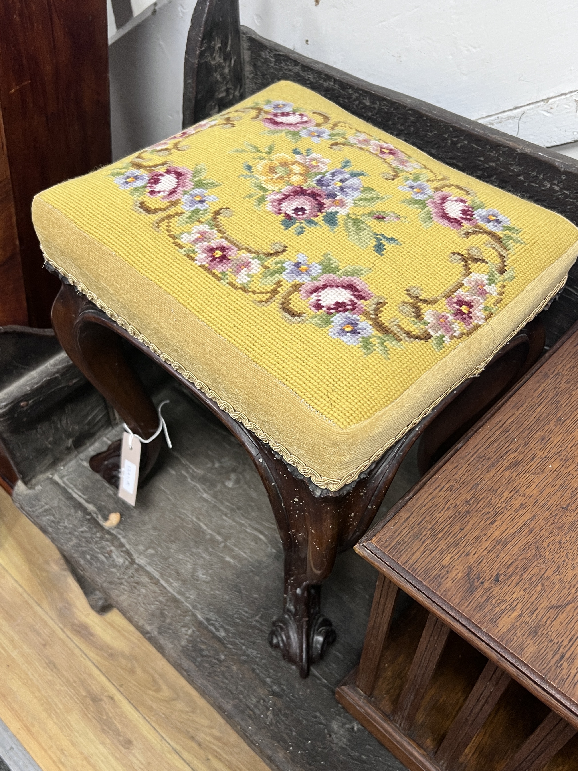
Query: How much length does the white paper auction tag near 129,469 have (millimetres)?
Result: 74 mm
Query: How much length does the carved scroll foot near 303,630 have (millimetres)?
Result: 84 mm
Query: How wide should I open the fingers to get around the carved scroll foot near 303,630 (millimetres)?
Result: 60 mm
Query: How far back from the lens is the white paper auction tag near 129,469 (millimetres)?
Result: 1037 mm
